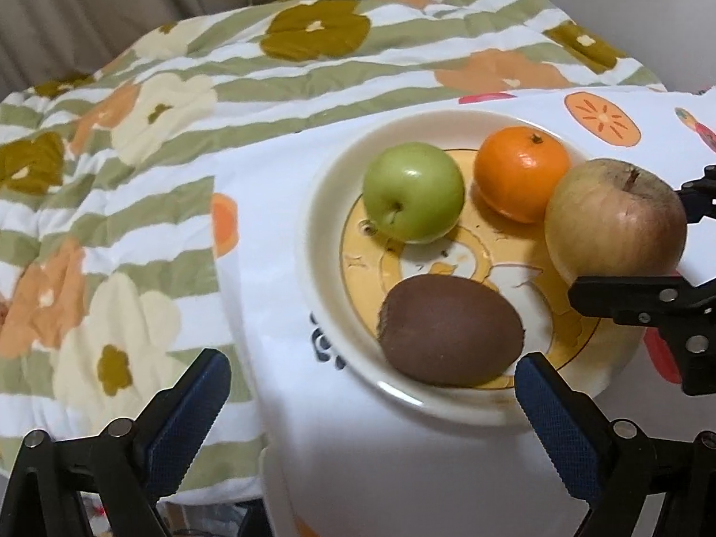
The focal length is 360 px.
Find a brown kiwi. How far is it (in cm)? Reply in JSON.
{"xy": [450, 331], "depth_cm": 13.8}
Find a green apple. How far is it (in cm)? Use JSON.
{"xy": [413, 189], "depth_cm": 16.6}
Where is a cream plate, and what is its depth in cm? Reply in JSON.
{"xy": [330, 259], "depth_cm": 18.7}
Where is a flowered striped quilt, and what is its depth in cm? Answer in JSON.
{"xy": [145, 131], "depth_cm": 57.8}
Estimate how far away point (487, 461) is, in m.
0.140
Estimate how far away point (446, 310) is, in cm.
14.1
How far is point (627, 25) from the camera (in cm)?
73.4
